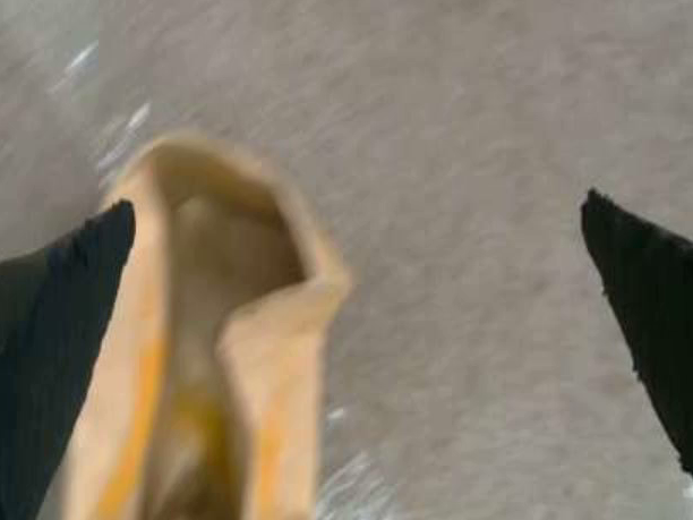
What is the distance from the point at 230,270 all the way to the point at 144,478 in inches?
3.05

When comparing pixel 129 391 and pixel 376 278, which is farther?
pixel 376 278

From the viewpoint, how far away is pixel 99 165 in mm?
274

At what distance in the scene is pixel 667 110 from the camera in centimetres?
36.2

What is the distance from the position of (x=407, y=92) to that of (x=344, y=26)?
0.045 meters

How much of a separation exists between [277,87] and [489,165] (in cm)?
12.9

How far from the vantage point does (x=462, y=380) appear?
0.326 meters

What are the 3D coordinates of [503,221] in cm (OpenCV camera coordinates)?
(9.2, -1.7, 33.2)

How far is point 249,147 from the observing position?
11.55 inches

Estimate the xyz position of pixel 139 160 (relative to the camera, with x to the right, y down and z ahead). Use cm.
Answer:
(-8.7, -3.1, 22.6)

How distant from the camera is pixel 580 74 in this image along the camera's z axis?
0.345 metres

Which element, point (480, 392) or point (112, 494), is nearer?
point (112, 494)

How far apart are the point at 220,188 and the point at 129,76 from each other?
0.259 ft

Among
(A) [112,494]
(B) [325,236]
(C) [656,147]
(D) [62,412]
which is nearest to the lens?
(D) [62,412]

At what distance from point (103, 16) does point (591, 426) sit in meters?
0.330

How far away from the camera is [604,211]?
118mm

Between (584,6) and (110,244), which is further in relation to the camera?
(584,6)

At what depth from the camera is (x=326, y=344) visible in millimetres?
304

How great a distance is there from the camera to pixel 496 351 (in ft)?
1.088

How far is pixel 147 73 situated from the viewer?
280 mm

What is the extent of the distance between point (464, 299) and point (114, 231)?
24.4cm

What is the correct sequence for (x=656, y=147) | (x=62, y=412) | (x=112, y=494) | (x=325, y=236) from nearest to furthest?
1. (x=62, y=412)
2. (x=112, y=494)
3. (x=325, y=236)
4. (x=656, y=147)

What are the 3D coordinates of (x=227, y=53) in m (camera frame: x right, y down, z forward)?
(-0.064, -0.083, 0.290)
